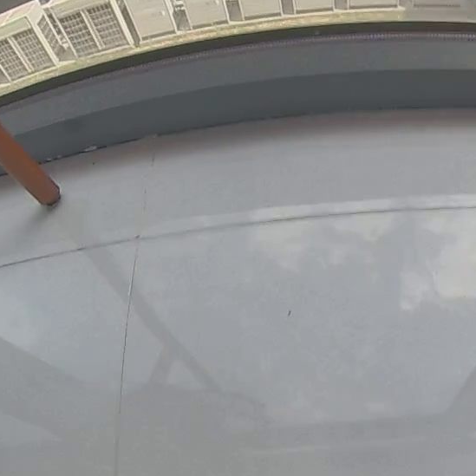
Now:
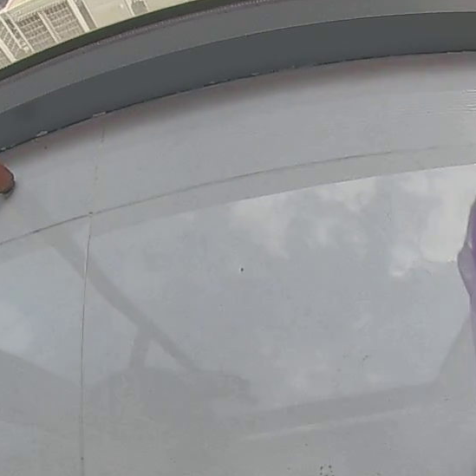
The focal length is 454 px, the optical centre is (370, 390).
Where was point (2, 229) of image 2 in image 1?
[44, 241]
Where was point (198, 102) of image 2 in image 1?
[246, 133]
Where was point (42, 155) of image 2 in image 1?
[89, 170]
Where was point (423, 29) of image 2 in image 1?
[471, 82]
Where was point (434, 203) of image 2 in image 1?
[471, 258]
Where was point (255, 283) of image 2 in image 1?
[293, 321]
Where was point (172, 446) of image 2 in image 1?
[201, 474]
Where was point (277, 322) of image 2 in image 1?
[313, 362]
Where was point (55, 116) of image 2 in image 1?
[104, 130]
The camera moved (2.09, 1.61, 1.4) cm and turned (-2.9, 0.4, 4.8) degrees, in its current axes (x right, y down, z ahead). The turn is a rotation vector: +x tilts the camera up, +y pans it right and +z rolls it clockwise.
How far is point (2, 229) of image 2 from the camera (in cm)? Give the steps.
Same point in image 1: (44, 241)
Lens distortion: too large to triangulate
Estimated depth: about 37.2 cm
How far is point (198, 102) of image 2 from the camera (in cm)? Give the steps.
Same point in image 1: (246, 133)
Lens distortion: too large to triangulate
Estimated depth: about 39.9 cm
